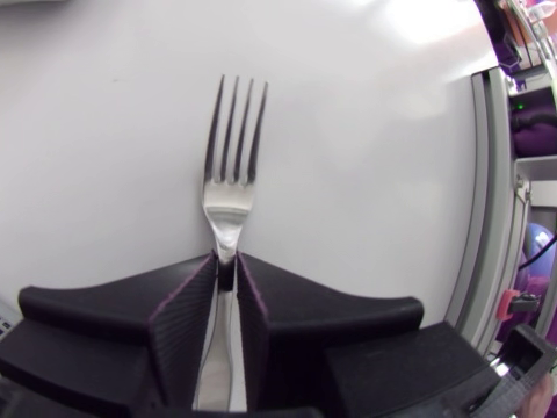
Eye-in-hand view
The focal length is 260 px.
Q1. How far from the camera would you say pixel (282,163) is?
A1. About 12 centimeters from the camera.

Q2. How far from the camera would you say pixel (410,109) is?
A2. About 15 centimeters from the camera.

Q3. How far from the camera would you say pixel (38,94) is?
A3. About 8 centimeters from the camera.

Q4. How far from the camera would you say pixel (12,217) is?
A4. About 8 centimeters from the camera.

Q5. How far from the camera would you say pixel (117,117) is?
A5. About 10 centimeters from the camera.

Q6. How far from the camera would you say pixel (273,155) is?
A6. About 12 centimeters from the camera.

